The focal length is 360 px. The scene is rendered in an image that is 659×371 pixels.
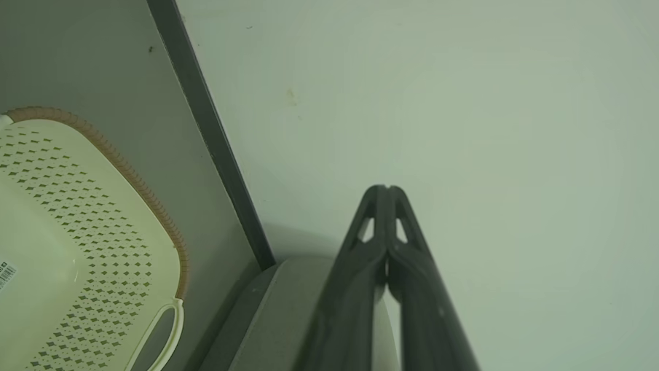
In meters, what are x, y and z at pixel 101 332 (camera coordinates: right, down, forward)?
(-0.299, 0.193, 0.499)

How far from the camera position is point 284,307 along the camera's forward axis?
0.791m

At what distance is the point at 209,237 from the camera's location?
2.661 ft

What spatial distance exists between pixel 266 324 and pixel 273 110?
1.443ft

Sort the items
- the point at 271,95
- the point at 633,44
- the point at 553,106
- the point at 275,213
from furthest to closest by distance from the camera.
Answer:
the point at 275,213 → the point at 271,95 → the point at 553,106 → the point at 633,44

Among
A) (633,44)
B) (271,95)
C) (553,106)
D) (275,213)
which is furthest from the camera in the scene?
(275,213)

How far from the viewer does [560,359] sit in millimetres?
803

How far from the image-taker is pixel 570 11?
1.578ft

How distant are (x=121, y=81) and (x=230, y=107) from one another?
17.9cm

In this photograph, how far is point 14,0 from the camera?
18.46 inches

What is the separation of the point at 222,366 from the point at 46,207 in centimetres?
44.3

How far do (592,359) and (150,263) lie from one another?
98.1cm

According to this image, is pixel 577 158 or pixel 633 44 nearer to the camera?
pixel 633 44

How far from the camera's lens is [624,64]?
481mm

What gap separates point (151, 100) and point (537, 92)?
0.684 meters

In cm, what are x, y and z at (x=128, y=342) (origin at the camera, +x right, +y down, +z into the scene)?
(-25.8, 20.4, 48.7)

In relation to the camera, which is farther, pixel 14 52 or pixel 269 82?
pixel 269 82

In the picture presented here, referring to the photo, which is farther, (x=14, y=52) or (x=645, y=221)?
(x=645, y=221)

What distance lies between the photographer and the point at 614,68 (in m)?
0.488

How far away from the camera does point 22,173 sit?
1.346 ft

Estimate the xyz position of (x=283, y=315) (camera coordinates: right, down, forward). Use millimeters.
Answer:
(-94, 277, 771)

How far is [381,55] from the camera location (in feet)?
1.960

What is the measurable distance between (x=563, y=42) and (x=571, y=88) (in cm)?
7.8
